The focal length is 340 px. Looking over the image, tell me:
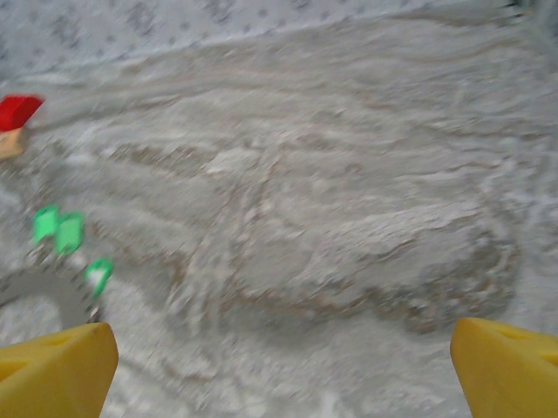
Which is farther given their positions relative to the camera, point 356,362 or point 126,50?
point 126,50

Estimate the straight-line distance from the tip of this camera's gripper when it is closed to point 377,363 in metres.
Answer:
0.151

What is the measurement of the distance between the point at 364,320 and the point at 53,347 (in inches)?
7.71

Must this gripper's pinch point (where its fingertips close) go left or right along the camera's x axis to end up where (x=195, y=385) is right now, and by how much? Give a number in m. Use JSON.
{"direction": "left", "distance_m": 0.057}

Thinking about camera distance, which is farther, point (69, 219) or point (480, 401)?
point (69, 219)

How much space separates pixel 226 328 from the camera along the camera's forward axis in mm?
243

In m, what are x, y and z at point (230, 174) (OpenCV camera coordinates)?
(-0.048, -0.034, 0.330)

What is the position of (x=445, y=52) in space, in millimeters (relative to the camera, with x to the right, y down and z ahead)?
(194, -185, 397)

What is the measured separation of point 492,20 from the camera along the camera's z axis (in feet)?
1.390

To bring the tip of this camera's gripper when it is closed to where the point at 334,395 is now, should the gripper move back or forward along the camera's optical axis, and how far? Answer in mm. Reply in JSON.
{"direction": "forward", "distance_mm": 116}

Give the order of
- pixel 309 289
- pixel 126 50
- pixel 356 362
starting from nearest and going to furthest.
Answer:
pixel 356 362 → pixel 309 289 → pixel 126 50

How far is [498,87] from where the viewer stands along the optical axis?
35.0 cm

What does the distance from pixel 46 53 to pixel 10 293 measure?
16.09 inches

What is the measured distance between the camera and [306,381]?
21.6 centimetres

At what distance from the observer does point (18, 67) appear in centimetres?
53.0

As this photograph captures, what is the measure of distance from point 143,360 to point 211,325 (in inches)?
2.06

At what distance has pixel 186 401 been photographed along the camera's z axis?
219 mm

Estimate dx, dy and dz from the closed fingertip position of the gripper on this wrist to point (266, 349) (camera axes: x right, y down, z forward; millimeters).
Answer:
(-10, 60, 137)

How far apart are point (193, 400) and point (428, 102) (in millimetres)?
342

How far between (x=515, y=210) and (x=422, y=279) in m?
0.099

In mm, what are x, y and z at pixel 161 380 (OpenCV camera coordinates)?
(-80, 116, 228)

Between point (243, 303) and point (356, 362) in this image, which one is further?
point (243, 303)

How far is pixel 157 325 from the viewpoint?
9.90 inches

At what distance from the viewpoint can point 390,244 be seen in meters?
0.264

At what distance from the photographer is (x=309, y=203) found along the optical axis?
0.973ft

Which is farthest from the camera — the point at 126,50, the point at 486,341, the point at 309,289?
the point at 126,50

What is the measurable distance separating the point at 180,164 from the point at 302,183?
0.130 meters
